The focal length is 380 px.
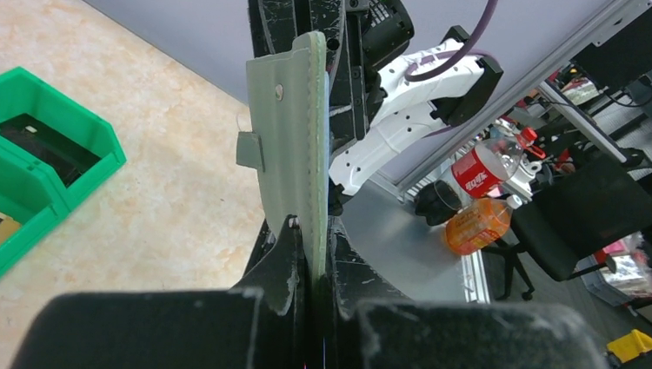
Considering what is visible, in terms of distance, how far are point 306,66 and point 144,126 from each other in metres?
0.646

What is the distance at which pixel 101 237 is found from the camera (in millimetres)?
510

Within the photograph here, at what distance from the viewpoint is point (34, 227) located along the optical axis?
431mm

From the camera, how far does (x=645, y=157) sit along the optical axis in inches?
153.08

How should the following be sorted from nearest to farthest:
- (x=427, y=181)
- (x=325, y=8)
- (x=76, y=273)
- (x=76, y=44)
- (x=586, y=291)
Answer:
(x=325, y=8), (x=76, y=273), (x=76, y=44), (x=427, y=181), (x=586, y=291)

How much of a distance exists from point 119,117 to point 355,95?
550 millimetres

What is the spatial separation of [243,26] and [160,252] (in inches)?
20.57

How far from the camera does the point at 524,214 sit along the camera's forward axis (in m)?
2.497

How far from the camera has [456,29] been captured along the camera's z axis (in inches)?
19.48

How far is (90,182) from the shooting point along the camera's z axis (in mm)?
505

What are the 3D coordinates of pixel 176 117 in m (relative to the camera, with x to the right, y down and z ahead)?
(-0.290, -0.130, 0.717)

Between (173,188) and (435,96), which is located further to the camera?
(173,188)

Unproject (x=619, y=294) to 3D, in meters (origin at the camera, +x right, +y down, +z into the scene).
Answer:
(2.830, 1.063, 3.687)

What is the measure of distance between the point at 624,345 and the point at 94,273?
385.7 centimetres

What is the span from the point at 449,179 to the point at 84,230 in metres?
0.775

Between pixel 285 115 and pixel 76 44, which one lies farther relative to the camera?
pixel 76 44

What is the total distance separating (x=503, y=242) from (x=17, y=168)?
2.900 m

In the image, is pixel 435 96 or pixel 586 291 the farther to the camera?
pixel 586 291

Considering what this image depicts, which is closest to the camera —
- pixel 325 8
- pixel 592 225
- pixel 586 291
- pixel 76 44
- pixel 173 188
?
pixel 325 8

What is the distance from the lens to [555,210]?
258.2cm

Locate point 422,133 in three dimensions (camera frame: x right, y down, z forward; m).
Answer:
(0.145, -0.078, 0.569)

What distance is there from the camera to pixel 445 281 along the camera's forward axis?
35.60 inches

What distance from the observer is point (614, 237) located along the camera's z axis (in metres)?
2.401
